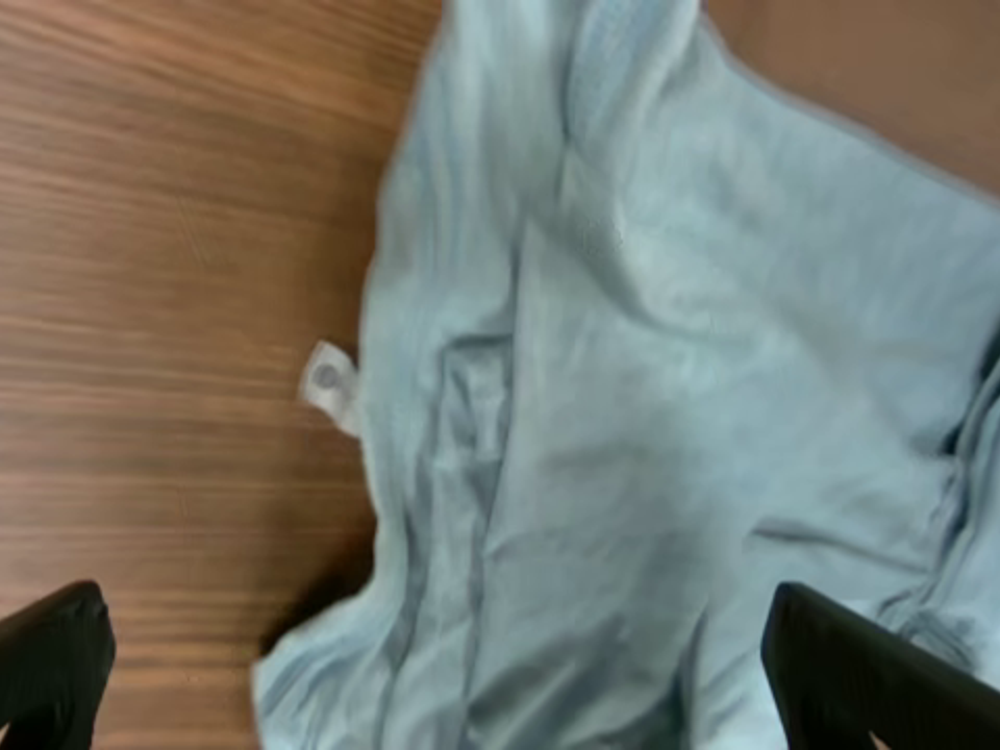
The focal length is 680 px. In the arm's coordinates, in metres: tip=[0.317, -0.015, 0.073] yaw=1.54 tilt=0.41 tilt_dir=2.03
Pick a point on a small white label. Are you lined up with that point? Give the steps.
Small white label: at (328, 388)
Going straight down, the gripper lands at: (318, 423)
Error right in the image ≈ 0.002 m
Error up in the image ≈ 0.009 m
Image right, in the arm's axes = (cos(yaw), sin(yaw)) = (cos(1.54), sin(1.54)) = (0.031, 1.000)
Image up, in the arm's axes = (-sin(yaw), cos(yaw)) = (-1.000, 0.031)
Move = error right × image right + error up × image up = 0.002 × (0.031, 1.000) + 0.009 × (-1.000, 0.031) = (-0.009, 0.002) m
Target = tip + move = (0.317, -0.015) + (-0.009, 0.002) = (0.308, -0.013) m
Length of the move = √((-0.009)² + 0.002²) = 0.009 m
Lined up (within 0.02 m)? 0.009 < 0.02, so yes
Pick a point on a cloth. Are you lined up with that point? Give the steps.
Cloth: at (736, 363)
Going straight down, the gripper lands at: (318, 423)
Error right in the image ≈ 0.137 m
Error up in the image ≈ 0.004 m
Image right, in the arm's axes = (cos(yaw), sin(yaw)) = (cos(1.54), sin(1.54)) = (0.031, 1.000)
Image up, in the arm's axes = (-sin(yaw), cos(yaw)) = (-1.000, 0.031)
Move = error right × image right + error up × image up = 0.137 × (0.031, 1.000) + 0.004 × (-1.000, 0.031) = (0.000, 0.137) m
Target = tip + move = (0.317, -0.015) + (0.000, 0.137) = (0.317, 0.122) m
Length of the move = √(0.000² + 0.137²) = 0.137 m
Lined up (within 0.02 m)? 0.137 ≥ 0.02, so no
